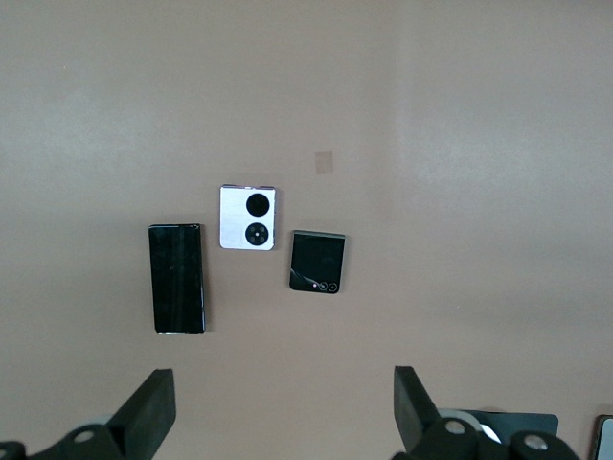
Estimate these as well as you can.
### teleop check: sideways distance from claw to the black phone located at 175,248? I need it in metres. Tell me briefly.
Something like 0.177m to the left.

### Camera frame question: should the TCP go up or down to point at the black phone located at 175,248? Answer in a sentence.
Nudge it up.

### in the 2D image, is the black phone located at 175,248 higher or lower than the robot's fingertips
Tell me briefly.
In the 2D image, the black phone located at 175,248 appears higher than the robot's fingertips.

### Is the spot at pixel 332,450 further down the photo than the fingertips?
Yes.

